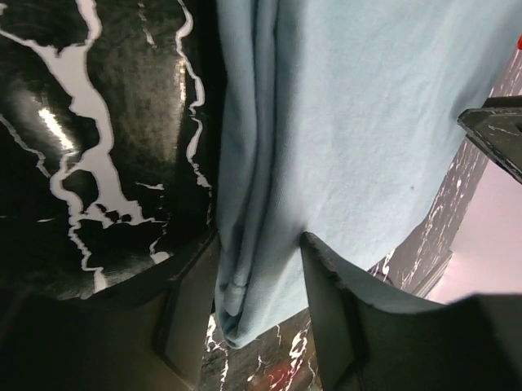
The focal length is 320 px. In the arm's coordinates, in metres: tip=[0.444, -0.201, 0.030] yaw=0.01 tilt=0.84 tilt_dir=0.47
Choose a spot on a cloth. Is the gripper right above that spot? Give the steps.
Cloth: pixel (348, 93)
Going straight down, the gripper lands at: (258, 239)
Offset right in the image ≈ 0.048 m
Offset up in the image ≈ 0.062 m
Image right, in the arm's axes = (cos(yaw), sin(yaw)) = (cos(0.01), sin(0.01)) = (1.000, 0.010)
Image up, in the arm's axes = (-sin(yaw), cos(yaw)) = (-0.010, 1.000)
Move = offset right · image right + offset up · image up = 0.048 · (1.000, 0.010) + 0.062 · (-0.010, 1.000) = (0.047, 0.062) m
Goal = tip + move = (0.444, -0.201) + (0.047, 0.062) = (0.491, -0.139) m
Distance to move = √(0.047² + 0.062²) = 0.078 m
Lined up (within 0.02 m)? 0.078 ≥ 0.02, so no
